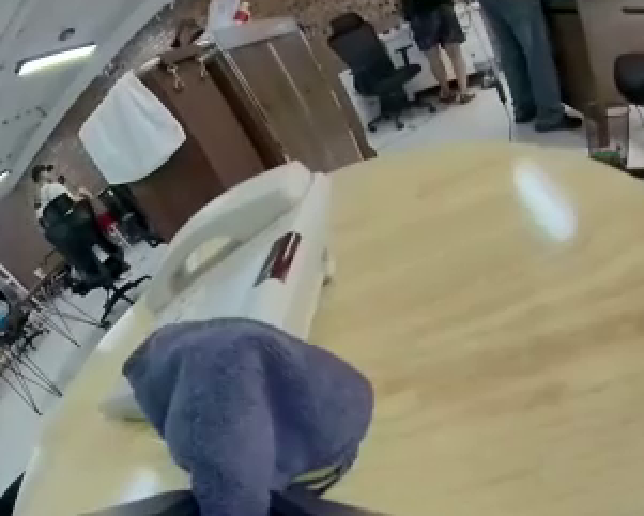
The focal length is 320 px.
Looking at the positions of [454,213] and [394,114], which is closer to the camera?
[454,213]

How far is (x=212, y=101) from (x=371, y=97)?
9.038ft

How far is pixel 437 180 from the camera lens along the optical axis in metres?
0.307

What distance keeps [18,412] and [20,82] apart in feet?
12.731

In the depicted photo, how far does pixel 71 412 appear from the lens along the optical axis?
0.840 ft

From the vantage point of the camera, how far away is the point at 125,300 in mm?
2694

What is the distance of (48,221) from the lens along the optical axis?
2035 millimetres

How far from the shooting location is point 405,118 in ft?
10.257

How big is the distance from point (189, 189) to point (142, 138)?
0.197 m

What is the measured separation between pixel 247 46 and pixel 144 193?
613 mm

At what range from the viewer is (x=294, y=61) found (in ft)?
4.328

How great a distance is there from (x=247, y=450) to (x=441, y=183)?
284 millimetres

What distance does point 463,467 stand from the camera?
0.107m

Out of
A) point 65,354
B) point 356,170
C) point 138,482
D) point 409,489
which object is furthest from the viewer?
point 65,354

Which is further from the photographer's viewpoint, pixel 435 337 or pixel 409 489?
pixel 435 337

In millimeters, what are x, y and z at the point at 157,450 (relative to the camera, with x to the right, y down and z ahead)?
(-109, 129, 172)

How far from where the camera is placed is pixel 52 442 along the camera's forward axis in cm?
22.3

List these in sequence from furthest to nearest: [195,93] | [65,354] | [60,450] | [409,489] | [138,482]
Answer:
[65,354]
[195,93]
[60,450]
[138,482]
[409,489]

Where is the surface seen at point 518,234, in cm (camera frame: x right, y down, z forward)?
(12.7, -1.9, 20.7)

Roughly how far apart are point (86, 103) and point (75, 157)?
0.941m

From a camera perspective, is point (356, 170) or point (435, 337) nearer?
point (435, 337)

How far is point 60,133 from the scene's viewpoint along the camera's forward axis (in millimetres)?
4105

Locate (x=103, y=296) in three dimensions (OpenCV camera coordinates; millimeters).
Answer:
(-2313, 330, 2934)
